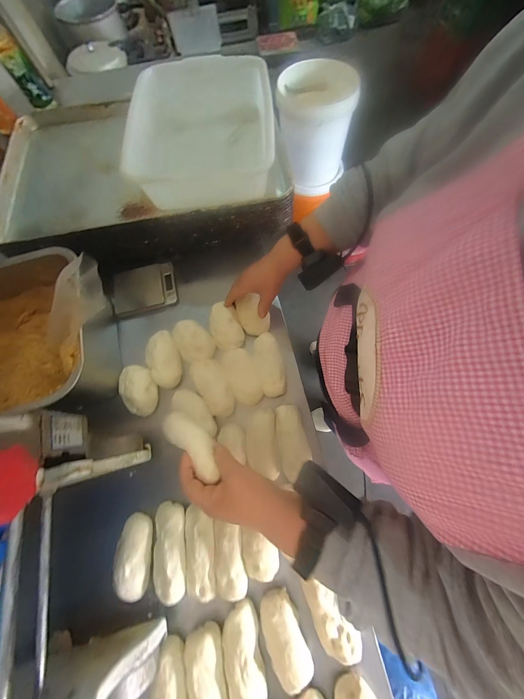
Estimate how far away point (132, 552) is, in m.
0.375
